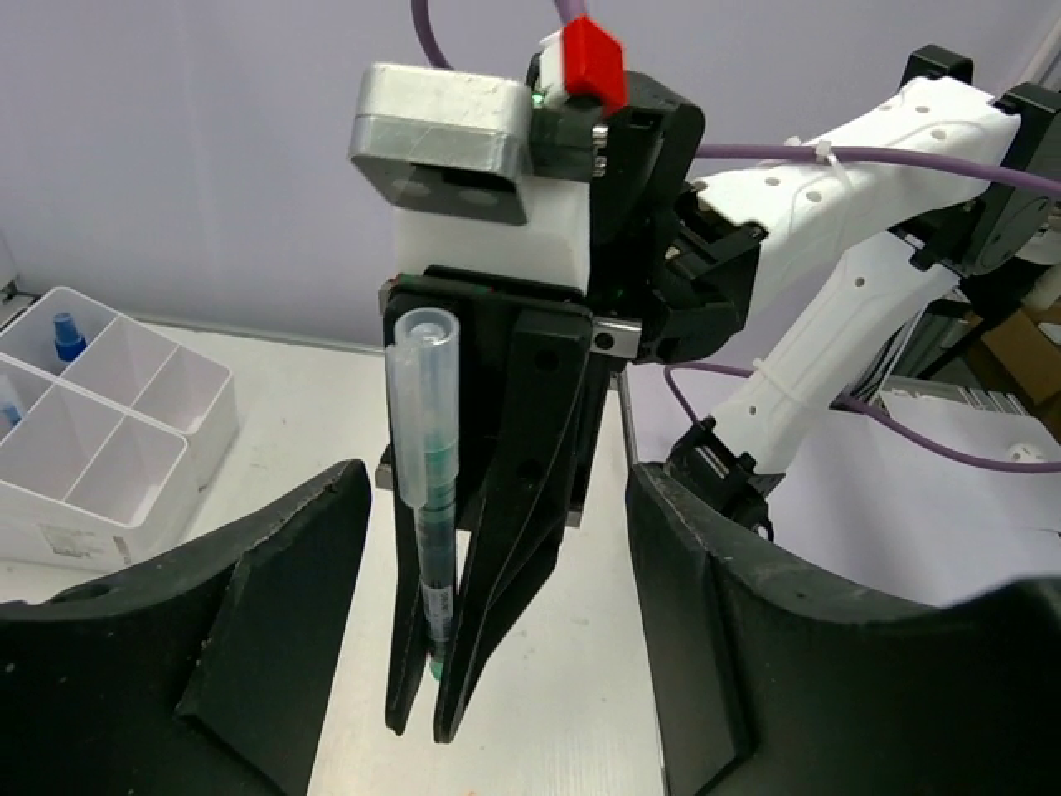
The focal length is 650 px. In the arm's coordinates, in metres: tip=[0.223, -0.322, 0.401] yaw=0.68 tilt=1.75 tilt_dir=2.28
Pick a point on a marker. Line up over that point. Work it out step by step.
Marker: at (425, 352)
Going straight down, the gripper lands at: (472, 600)
Error right in the image ~ -0.017 m
Error up in the image ~ -0.010 m (as if seen from straight overhead; perspective puts the point's pixel above the landing spot)
Image right, in the arm's axes = (cos(yaw), sin(yaw)) = (cos(0.68), sin(0.68)) = (0.778, 0.629)
Image up, in the arm's axes = (-sin(yaw), cos(yaw)) = (-0.629, 0.778)
Move = error right * image right + error up * image up = -0.017 * (0.778, 0.629) + (-0.010) * (-0.629, 0.778) = (-0.007, -0.018) m
Target = tip + move = (0.223, -0.322) + (-0.007, -0.018) = (0.216, -0.340) m
Distance to move = sqrt((-0.007)**2 + (-0.018)**2) = 0.019 m
Lined up before the move (within 0.02 m)? 0.019 < 0.02, so yes
